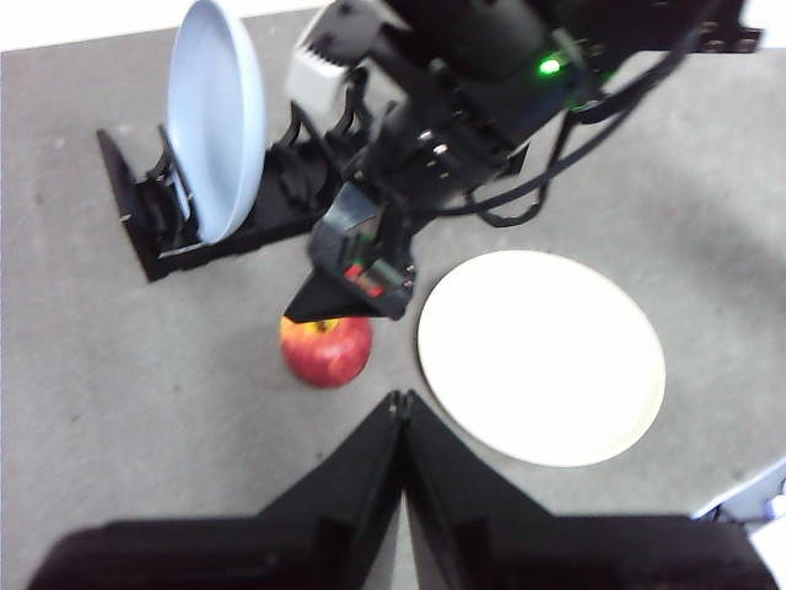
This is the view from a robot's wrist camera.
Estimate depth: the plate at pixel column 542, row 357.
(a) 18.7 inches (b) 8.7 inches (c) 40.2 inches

a

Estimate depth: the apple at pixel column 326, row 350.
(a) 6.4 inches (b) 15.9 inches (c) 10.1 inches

b

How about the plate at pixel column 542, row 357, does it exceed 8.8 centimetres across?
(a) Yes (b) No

a

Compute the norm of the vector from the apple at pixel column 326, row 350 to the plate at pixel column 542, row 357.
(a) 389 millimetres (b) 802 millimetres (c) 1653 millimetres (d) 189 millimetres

d

